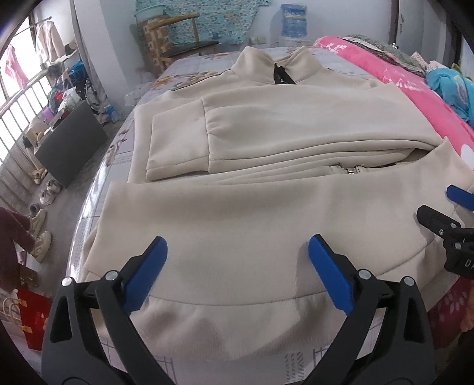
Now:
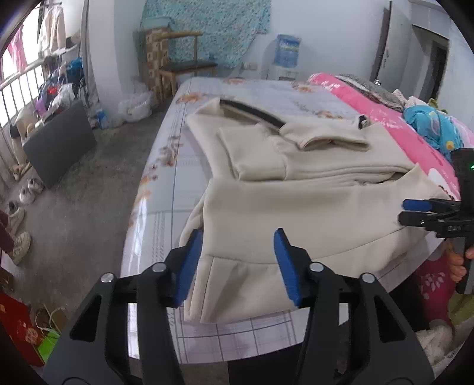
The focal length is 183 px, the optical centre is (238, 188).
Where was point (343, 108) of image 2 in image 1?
[347, 68]
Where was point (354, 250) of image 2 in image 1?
[289, 301]
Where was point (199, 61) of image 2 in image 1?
[200, 42]
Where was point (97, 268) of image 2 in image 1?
hidden
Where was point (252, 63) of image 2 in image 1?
[260, 37]
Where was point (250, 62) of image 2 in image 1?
[257, 36]
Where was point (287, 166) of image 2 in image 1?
[210, 153]
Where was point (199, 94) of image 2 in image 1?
[172, 76]
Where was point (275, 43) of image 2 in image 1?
[280, 14]
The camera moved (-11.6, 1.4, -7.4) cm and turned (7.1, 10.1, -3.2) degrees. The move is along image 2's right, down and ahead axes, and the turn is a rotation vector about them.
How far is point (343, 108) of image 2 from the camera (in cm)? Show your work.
Same point in image 1: (347, 68)
Lens distortion: too large to triangulate
Depth by eye ≈ 49.8 cm
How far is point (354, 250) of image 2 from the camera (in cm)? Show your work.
Same point in image 1: (289, 301)
Lens distortion: too large to triangulate
Depth by eye ≈ 16.2 cm
